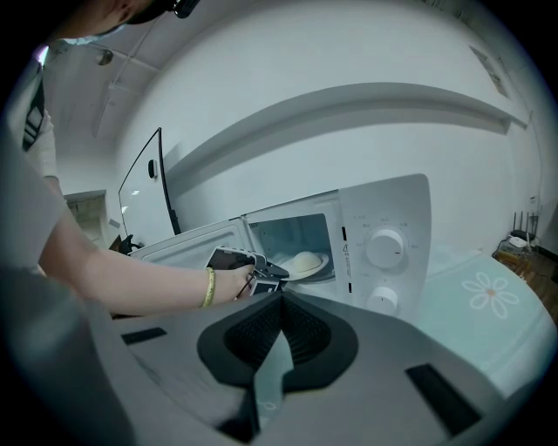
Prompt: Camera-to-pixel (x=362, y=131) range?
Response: about 20.9 inches

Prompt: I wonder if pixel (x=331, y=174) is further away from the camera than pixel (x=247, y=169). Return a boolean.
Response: false

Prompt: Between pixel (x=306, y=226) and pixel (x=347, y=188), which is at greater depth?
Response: pixel (x=306, y=226)

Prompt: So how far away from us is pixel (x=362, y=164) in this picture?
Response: about 22.5 inches

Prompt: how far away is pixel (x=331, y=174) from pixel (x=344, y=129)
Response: about 10.1 inches

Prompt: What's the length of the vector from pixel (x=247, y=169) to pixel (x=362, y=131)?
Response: about 26.8 inches

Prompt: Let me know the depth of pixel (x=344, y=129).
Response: about 21.9 inches

